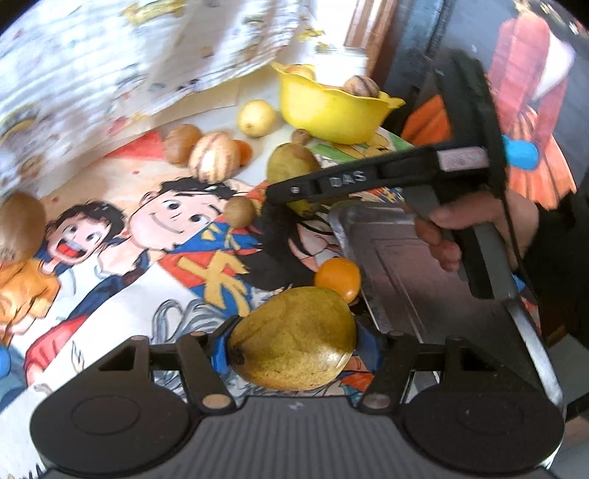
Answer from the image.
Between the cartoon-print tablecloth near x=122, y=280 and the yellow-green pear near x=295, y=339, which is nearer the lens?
the yellow-green pear

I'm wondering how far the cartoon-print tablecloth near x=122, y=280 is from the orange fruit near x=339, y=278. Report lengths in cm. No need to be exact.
15 centimeters

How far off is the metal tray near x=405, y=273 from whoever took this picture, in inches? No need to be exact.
9 inches

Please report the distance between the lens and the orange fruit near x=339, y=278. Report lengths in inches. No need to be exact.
7 inches

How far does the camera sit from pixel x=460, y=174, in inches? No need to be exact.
6 inches

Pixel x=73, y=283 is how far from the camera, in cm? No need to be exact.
15 centimeters

